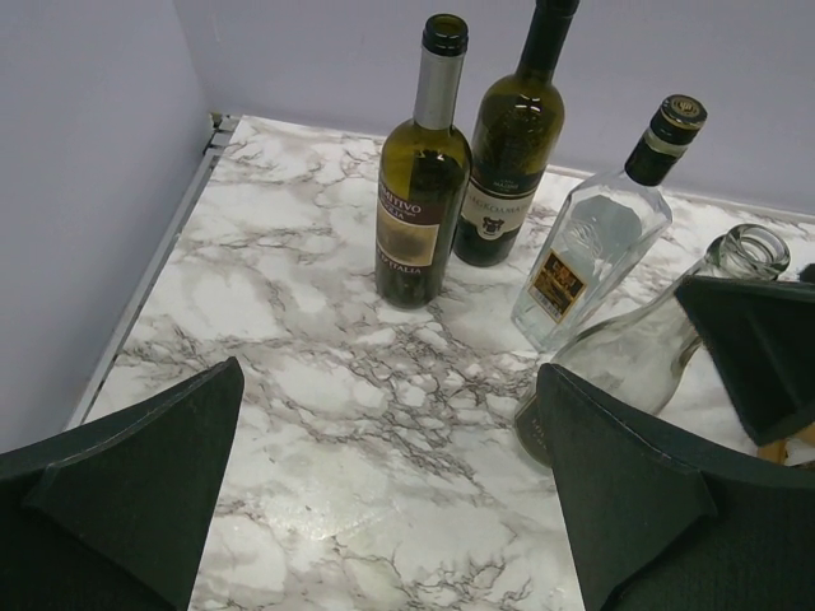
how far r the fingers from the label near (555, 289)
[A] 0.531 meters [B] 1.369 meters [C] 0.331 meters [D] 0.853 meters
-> [C]
